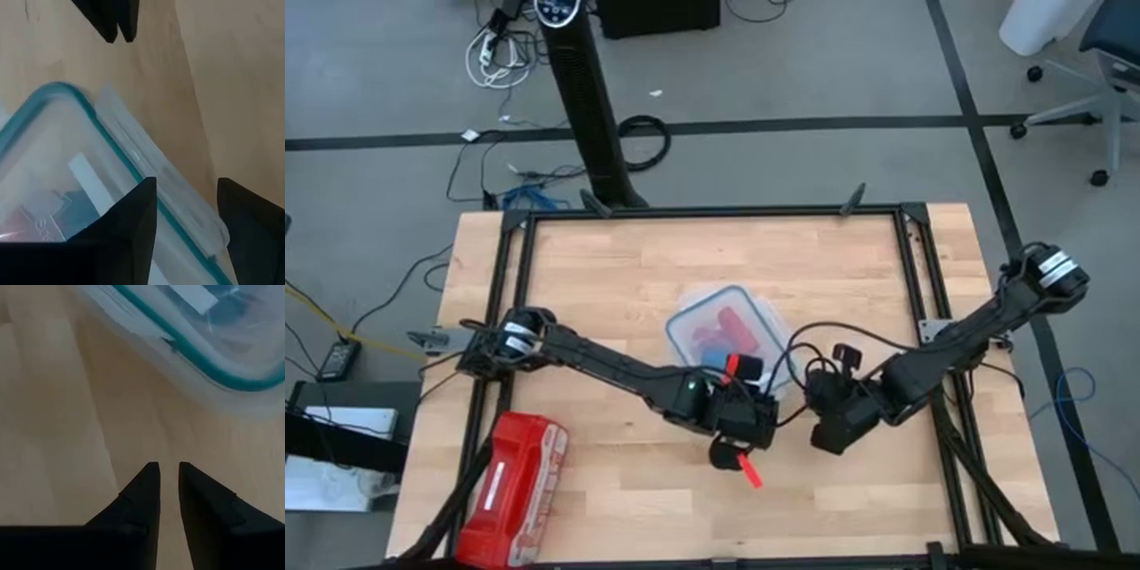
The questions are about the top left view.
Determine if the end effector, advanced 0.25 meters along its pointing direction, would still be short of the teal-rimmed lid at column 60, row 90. No.
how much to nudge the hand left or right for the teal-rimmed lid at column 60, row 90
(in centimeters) Left: 12.2 centimeters.
